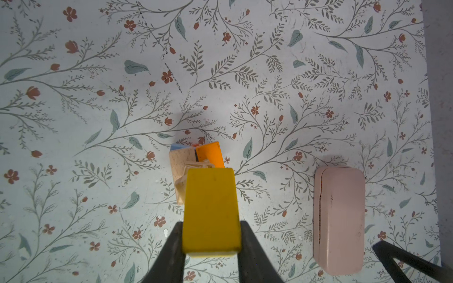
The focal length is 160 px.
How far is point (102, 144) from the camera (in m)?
0.22
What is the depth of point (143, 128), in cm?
23.1
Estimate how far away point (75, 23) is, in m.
0.21
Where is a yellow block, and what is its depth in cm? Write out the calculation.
Pixel: (211, 226)
Endpoints: (184, 212), (238, 211)
Apparent size = √((238 - 184)² + (212 - 211)²) = 54 px
Real size ≈ 2.9 cm
Depth = focal length × real size / apparent size = 160 × 2.9 / 54 = 8.6 cm
